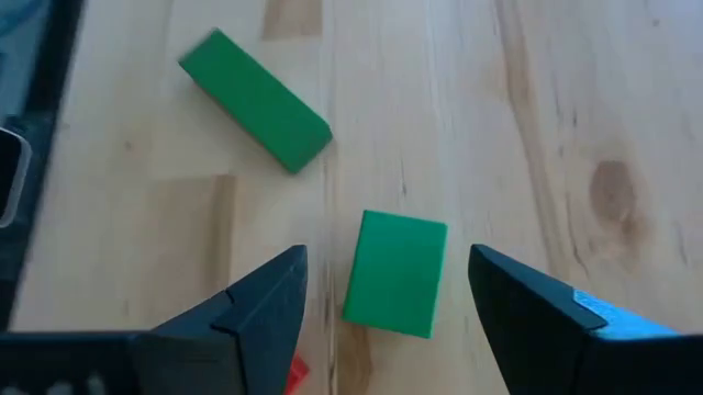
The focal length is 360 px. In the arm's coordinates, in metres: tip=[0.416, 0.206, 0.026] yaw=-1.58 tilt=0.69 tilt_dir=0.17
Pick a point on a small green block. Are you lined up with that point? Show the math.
Small green block: pixel (395, 272)
Where the gripper would land if lowered vertically: (394, 264)
Offset right in the image ≈ 0.001 m
Offset up in the image ≈ -0.003 m
Image right, in the arm's axes = (cos(yaw), sin(yaw)) = (cos(-1.58), sin(-1.58)) = (-0.009, -1.000)
Image up, in the arm's axes = (-sin(yaw), cos(yaw)) = (1.000, -0.009)
Move = offset right · image right + offset up · image up = 0.001 · (-0.009, -1.000) + (-0.003) · (1.000, -0.009) = (-0.003, -0.001) m
Target = tip + move = (0.416, 0.206) + (-0.003, -0.001) = (0.413, 0.205) m
Length of the move = √((-0.003)² + (-0.001)²) = 0.003 m
Lined up (within 0.02 m)? 0.003 < 0.02, so yes
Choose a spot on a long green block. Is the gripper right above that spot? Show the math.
Long green block: pixel (256, 86)
Where the gripper would land if lowered vertically: (394, 264)
Offset right in the image ≈ -0.058 m
Offset up in the image ≈ 0.077 m
Image right, in the arm's axes = (cos(yaw), sin(yaw)) = (cos(-1.58), sin(-1.58)) = (-0.009, -1.000)
Image up, in the arm's axes = (-sin(yaw), cos(yaw)) = (1.000, -0.009)
Move = offset right · image right + offset up · image up = -0.058 · (-0.009, -1.000) + 0.077 · (1.000, -0.009) = (0.078, 0.057) m
Target = tip + move = (0.416, 0.206) + (0.078, 0.057) = (0.494, 0.263) m
Length of the move = √(0.078² + 0.057²) = 0.097 m
Lined up (within 0.02 m)? 0.097 ≥ 0.02, so no
